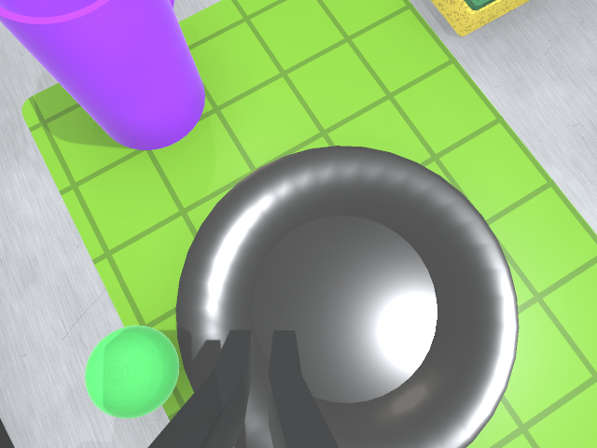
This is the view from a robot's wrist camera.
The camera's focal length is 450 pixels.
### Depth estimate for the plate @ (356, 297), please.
24.1 centimeters.

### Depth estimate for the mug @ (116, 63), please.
19.3 centimeters.

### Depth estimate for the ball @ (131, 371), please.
19.8 centimeters.

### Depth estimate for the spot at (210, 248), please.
24.1 centimeters.

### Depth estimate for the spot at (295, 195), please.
25.0 centimeters.

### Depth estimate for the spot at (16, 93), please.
28.2 centimeters.

